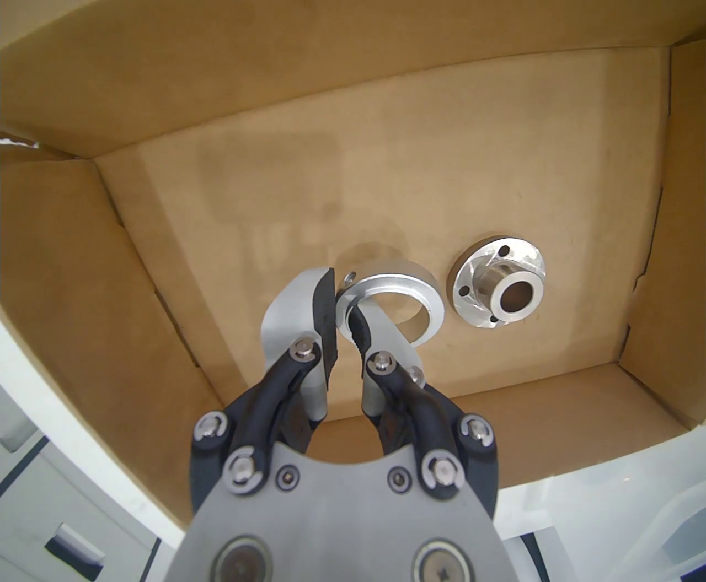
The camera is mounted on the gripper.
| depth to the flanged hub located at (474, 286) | 14.8 centimetres |
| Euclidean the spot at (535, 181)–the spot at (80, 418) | 24.1 centimetres |
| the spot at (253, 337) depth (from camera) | 16.3 centimetres |
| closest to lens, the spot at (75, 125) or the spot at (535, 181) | the spot at (75, 125) |
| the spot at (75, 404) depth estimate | 10.0 centimetres |
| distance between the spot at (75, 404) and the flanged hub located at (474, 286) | 19.6 centimetres |
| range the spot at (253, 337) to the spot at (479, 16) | 17.9 centimetres |
